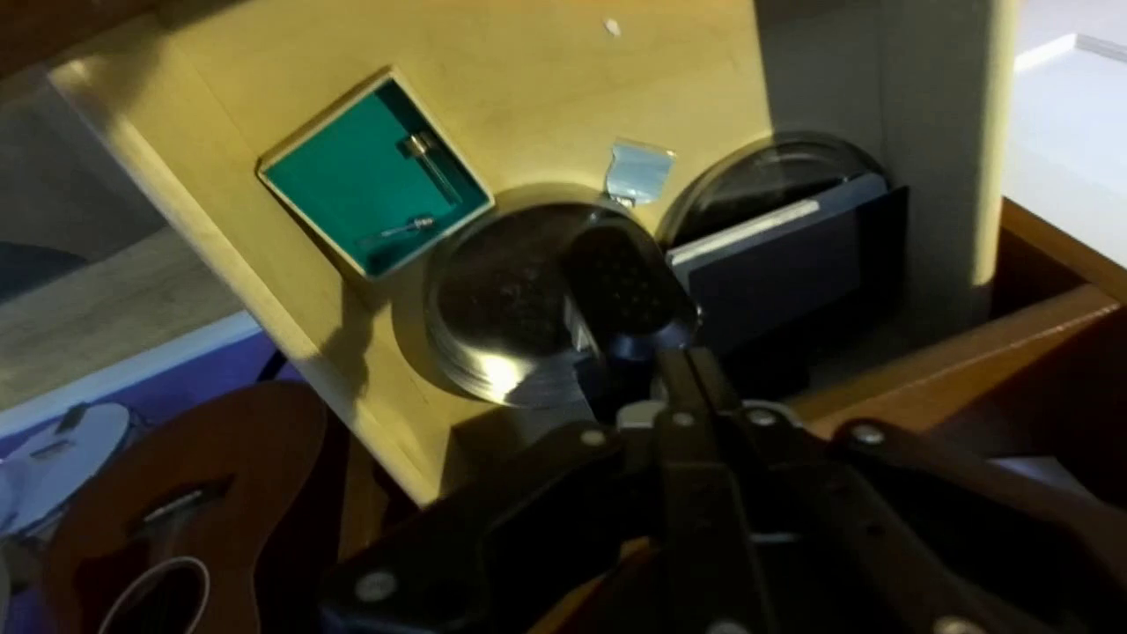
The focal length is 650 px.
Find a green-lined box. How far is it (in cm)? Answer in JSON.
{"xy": [342, 189], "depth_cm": 28.9}
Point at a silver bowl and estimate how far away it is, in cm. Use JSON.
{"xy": [481, 357], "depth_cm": 35.8}
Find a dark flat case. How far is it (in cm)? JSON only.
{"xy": [775, 265], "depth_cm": 32.3}
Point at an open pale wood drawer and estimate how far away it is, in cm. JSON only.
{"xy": [528, 53], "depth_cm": 27.6}
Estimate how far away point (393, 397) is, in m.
0.318
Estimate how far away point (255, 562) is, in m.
0.633
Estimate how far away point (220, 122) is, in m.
0.259
